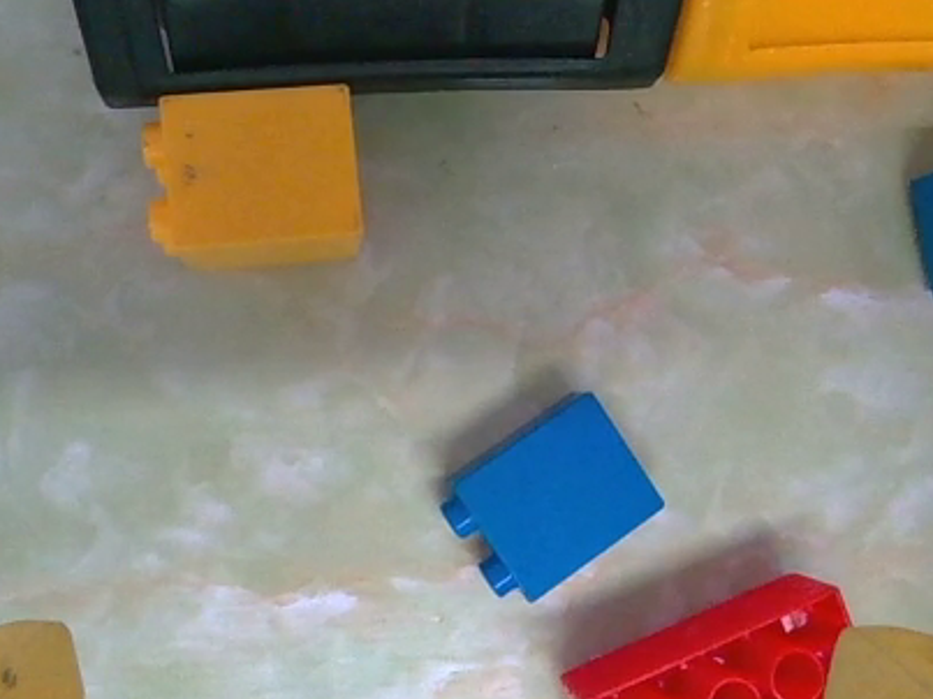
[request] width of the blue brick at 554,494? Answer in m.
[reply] about 0.040 meters
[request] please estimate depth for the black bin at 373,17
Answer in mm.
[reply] about 183 millimeters
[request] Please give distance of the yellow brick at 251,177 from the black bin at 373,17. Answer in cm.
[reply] about 4.0 centimeters
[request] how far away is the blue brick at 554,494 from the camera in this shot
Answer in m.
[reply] about 0.203 meters
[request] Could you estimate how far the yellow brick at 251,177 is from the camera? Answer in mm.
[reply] about 184 millimeters
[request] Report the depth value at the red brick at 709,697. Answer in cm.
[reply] about 19.7 centimeters
